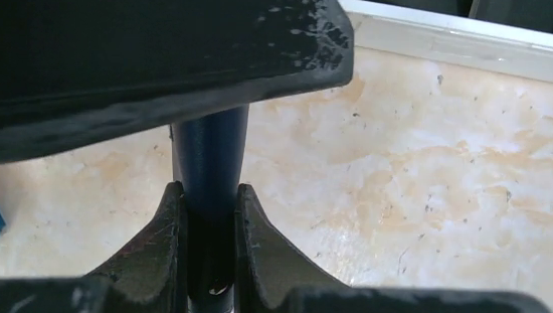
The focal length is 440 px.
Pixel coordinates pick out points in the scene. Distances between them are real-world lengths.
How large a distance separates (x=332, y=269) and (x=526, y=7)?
198 millimetres

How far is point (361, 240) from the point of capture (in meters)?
0.281

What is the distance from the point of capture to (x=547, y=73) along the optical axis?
28.0 cm

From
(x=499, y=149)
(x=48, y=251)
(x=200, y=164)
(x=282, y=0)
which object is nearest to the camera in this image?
(x=282, y=0)

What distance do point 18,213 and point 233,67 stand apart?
9.94 inches

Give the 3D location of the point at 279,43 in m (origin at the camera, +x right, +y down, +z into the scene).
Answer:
(0.000, -0.020, 0.075)

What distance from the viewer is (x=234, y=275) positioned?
0.077 metres

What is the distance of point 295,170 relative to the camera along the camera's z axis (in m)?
0.279

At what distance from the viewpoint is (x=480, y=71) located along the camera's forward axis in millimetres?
295

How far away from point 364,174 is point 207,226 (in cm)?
19.4

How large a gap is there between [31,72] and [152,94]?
0.052 feet

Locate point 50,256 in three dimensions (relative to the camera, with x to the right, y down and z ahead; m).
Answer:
(-0.142, 0.063, 0.262)

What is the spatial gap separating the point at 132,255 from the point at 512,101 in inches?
11.11

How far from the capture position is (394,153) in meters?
0.286

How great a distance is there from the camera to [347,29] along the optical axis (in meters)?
0.087

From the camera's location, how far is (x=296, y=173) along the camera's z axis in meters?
0.279

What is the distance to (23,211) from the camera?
0.856ft

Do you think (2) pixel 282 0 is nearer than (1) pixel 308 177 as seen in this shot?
Yes

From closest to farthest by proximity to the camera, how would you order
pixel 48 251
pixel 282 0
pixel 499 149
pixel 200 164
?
pixel 282 0, pixel 200 164, pixel 48 251, pixel 499 149

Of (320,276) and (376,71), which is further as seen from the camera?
(376,71)

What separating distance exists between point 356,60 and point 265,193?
10.4cm

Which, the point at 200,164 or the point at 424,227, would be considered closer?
the point at 200,164

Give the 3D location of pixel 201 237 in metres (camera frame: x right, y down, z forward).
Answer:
(-0.017, 0.018, 0.097)
